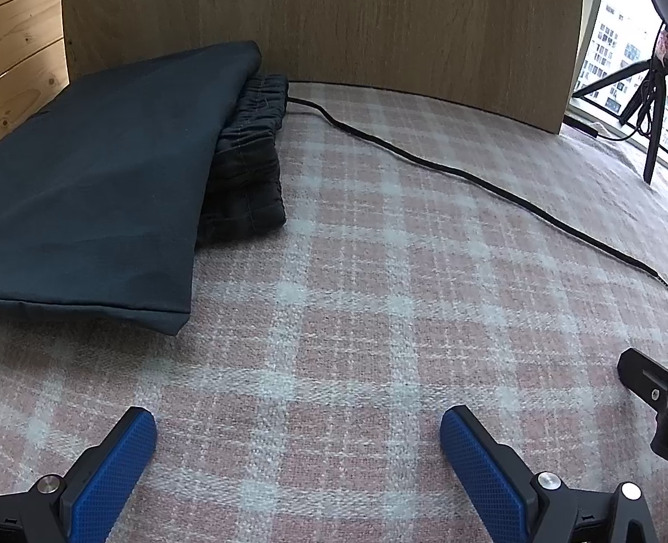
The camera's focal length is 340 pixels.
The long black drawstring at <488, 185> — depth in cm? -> around 20.0cm
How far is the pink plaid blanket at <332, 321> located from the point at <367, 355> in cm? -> around 1.9cm
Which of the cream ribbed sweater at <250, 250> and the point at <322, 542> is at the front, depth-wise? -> I can't find the cream ribbed sweater in this picture.
